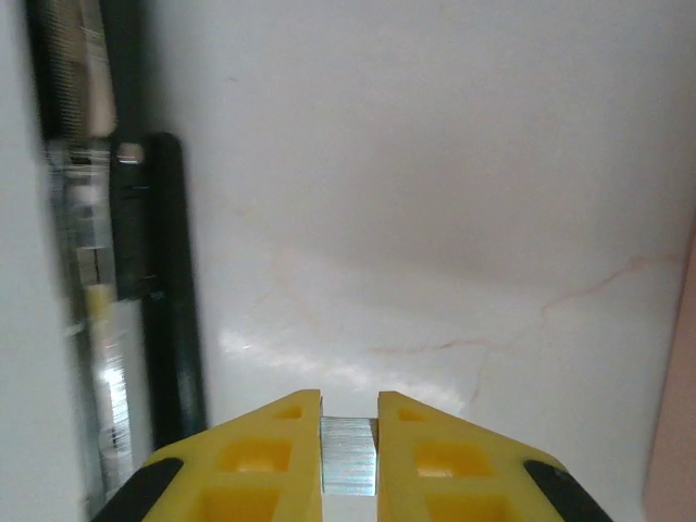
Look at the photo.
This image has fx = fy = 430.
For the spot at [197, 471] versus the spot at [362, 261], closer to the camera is the spot at [197, 471].
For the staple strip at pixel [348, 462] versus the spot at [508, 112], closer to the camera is the staple strip at pixel [348, 462].
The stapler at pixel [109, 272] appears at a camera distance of 4.7 inches.
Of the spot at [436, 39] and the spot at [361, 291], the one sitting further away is the spot at [361, 291].
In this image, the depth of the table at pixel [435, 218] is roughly 5.1 inches.
